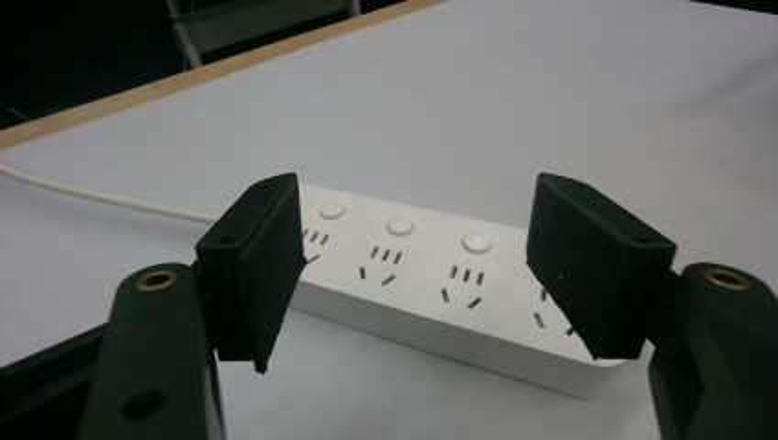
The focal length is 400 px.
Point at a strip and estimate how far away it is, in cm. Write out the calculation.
Location: (432, 275)
Opposite edges: (437, 352), (478, 221)
Span in the image = √((478 − 437)² + (352 − 221)²) = 137 px
True span ≈ 7.3 cm
Distance from the camera = focal length × true span / span in the image = 400 × 7.3 / 137 = 21.3 cm
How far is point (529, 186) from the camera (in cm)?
28.0
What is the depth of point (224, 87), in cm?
43.6
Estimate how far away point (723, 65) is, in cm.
39.2
